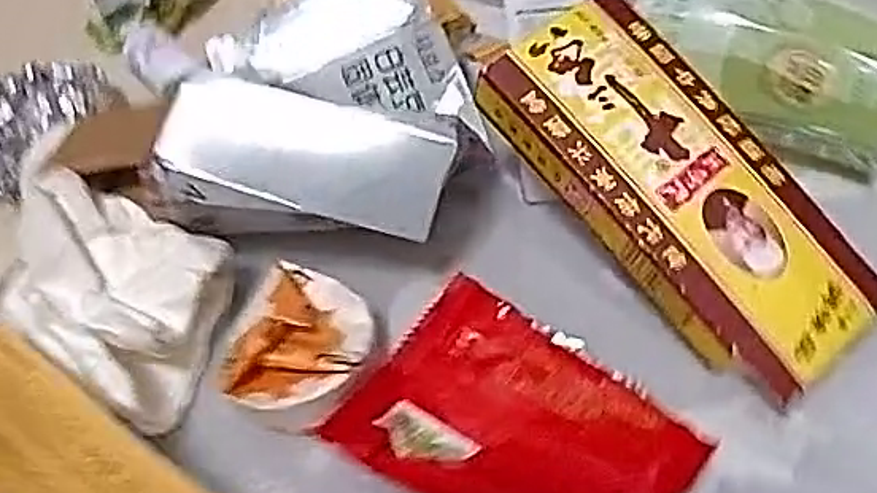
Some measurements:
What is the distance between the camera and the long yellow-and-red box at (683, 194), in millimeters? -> 307 mm
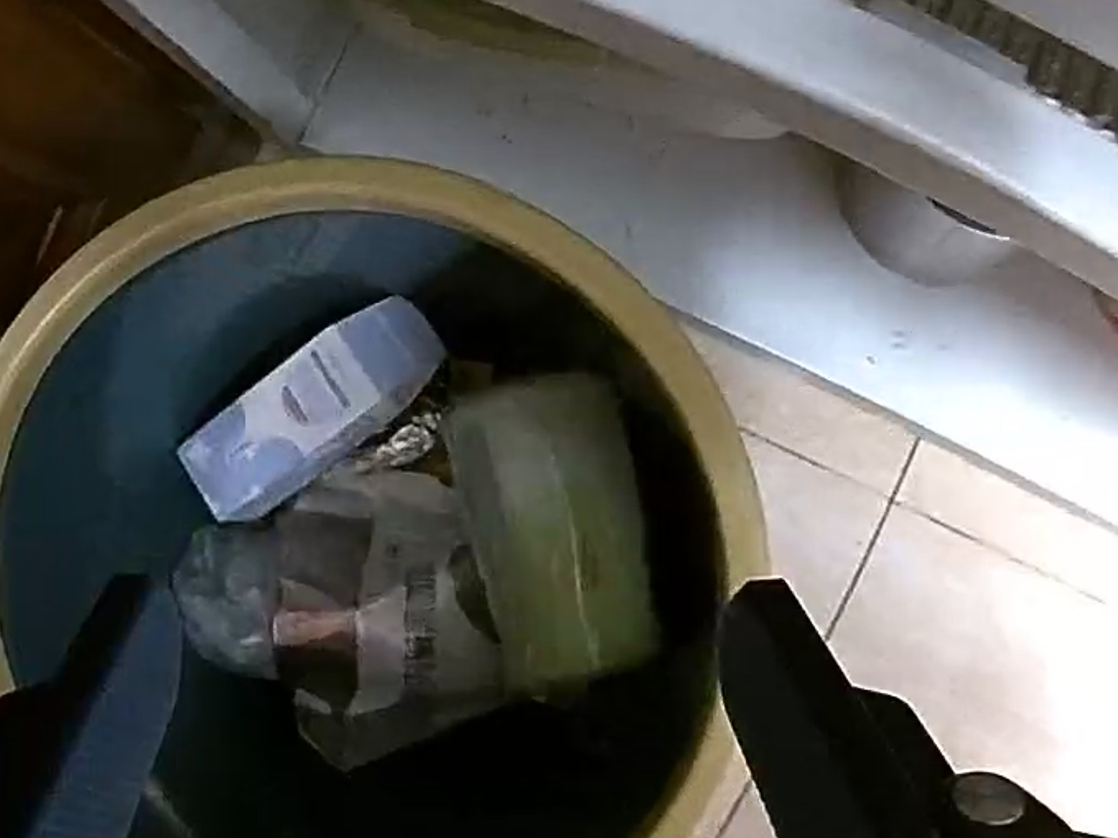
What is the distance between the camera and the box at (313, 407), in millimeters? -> 369 mm
